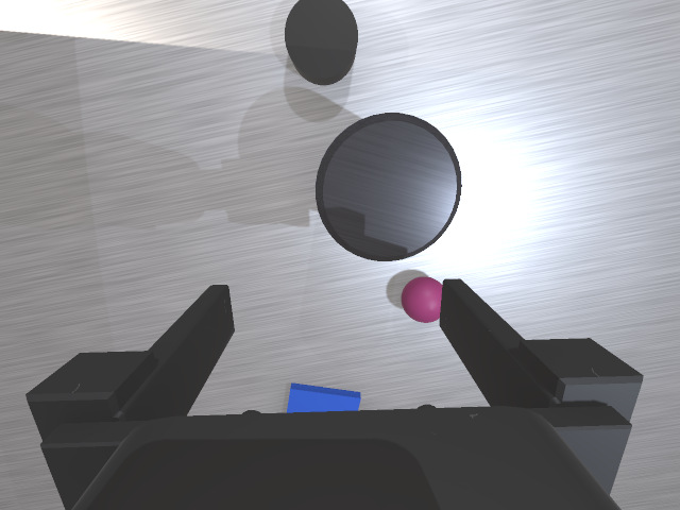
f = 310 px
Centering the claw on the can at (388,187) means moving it 0.026 m to the right and 0.049 m up.
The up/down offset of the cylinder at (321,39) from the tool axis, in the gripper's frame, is 0.137 m up.
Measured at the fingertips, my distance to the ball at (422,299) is 0.134 m.
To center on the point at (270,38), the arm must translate left.
